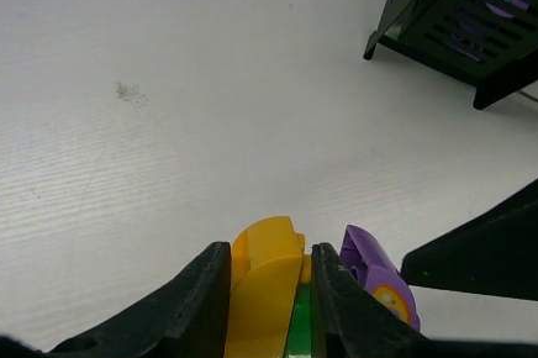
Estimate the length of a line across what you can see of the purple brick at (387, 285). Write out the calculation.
Actual span ≈ 3.8 cm
Edges: (344, 234), (420, 324)
Apparent span = √((420 - 344)² + (324 - 234)²) = 118 px
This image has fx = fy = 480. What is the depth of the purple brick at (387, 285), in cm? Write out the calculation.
Depth = focal length × actual span / apparent span = 480 × 3.8 / 118 = 15.5 cm
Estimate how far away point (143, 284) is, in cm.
31.8
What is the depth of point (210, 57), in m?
0.351
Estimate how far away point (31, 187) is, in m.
0.313
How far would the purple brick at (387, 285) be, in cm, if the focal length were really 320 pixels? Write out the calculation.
Depth = focal length × actual span / apparent span = 320 × 3.8 / 118 = 10.3 cm
